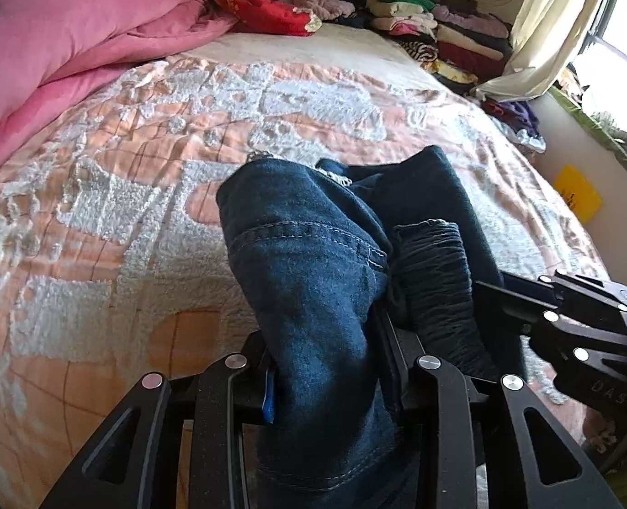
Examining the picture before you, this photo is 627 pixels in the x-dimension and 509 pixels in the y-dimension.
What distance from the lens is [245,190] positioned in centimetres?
11.4

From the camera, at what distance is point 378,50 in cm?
84.7

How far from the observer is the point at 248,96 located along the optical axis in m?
0.358

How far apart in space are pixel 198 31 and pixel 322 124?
1.889ft

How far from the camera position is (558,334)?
81 millimetres

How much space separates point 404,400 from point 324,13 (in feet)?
5.420

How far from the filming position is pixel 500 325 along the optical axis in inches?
4.33

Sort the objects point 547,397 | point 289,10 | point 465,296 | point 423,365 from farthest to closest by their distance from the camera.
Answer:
point 289,10 → point 547,397 → point 465,296 → point 423,365

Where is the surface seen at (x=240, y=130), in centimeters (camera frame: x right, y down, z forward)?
(-8.3, -13.6, 28.4)

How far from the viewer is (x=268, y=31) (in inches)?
27.94

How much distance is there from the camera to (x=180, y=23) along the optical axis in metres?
0.500

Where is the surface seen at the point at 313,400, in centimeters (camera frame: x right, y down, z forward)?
(0.0, 4.5, 7.8)

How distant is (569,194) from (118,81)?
1.892m

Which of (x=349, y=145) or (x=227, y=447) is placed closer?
(x=227, y=447)

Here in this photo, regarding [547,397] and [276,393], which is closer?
[276,393]

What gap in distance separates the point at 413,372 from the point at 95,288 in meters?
0.207

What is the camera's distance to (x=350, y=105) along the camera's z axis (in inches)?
15.47

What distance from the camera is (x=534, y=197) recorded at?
364 millimetres

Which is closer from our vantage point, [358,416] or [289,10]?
[358,416]

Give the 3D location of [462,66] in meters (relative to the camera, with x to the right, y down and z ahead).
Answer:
(0.886, -1.130, 1.244)

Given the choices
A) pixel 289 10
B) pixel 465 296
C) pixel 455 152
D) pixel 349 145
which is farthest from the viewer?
pixel 289 10

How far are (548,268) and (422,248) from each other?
0.270 metres

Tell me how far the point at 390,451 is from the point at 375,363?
0.042 m
